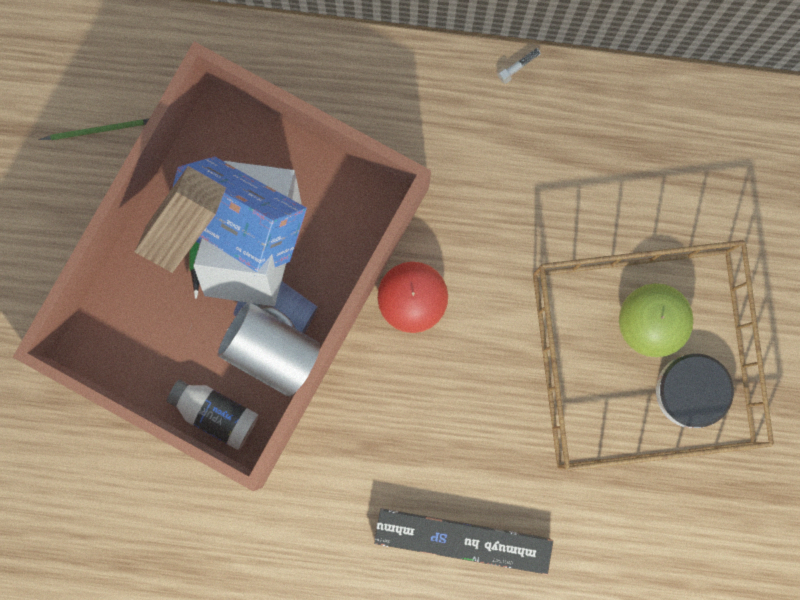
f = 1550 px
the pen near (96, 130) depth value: 6.0 feet.
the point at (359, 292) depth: 5.6 feet.
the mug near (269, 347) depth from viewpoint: 5.4 feet.
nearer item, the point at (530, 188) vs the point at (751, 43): The point at (530, 188).
